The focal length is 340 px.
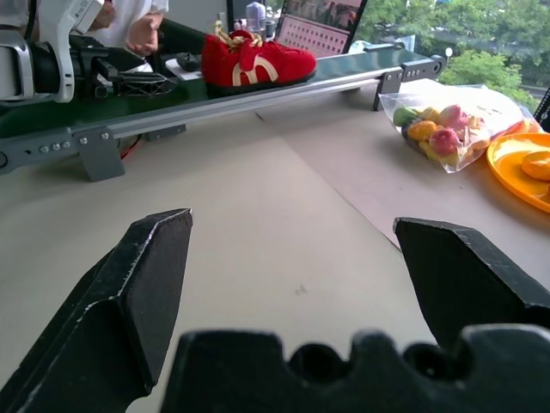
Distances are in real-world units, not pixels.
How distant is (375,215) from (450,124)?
18.0 centimetres

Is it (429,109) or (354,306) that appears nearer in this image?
(354,306)

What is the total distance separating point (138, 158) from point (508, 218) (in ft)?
1.56

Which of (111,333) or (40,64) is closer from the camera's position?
(111,333)

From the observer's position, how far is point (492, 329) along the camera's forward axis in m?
0.05

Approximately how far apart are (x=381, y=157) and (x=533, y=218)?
195mm

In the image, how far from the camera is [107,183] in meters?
0.43

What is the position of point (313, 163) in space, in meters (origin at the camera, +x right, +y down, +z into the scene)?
(0.060, -0.061, 0.480)

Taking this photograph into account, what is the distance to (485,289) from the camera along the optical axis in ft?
0.22

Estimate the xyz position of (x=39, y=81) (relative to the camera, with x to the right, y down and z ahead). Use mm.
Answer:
(-229, -125, 332)

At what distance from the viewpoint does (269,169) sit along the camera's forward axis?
46.9 centimetres

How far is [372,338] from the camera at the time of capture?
2.08 inches

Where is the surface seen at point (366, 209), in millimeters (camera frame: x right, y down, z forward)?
(112, 3, 396)

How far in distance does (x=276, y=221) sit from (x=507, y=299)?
321 millimetres

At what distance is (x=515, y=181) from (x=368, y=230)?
0.687 ft

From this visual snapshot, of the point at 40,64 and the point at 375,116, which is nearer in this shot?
the point at 40,64

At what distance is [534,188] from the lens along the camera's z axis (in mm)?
401

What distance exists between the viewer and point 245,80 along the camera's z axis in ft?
1.47

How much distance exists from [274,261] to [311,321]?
0.07 m

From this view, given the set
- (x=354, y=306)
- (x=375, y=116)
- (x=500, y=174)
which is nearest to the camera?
(x=354, y=306)

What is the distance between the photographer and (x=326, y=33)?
81.4cm

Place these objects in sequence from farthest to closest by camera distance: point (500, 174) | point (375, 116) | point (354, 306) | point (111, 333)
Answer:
point (375, 116) > point (500, 174) > point (354, 306) > point (111, 333)

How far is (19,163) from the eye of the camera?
33.9 cm
